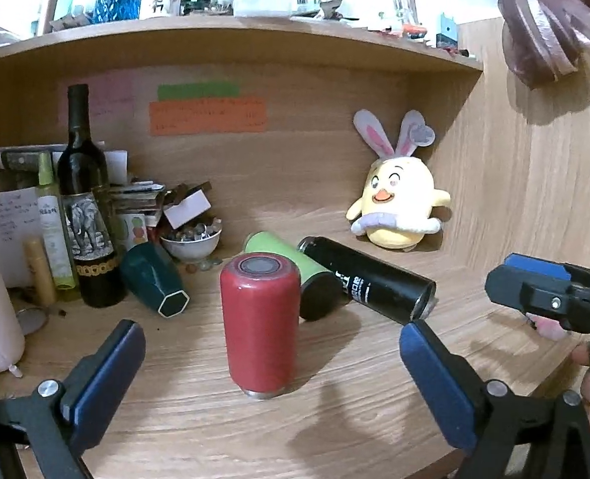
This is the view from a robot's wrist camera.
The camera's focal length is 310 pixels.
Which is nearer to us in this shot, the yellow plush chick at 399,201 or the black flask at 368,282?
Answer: Should be the black flask.
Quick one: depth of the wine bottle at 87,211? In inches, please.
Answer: Looks like 12.3 inches.
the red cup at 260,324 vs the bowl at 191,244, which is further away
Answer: It would be the bowl.
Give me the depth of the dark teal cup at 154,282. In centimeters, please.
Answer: 34.7 centimeters, roughly.
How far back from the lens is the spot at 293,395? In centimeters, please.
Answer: Maybe 26.3 centimeters.
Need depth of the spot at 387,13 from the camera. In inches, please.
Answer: It's roughly 17.3 inches from the lens.
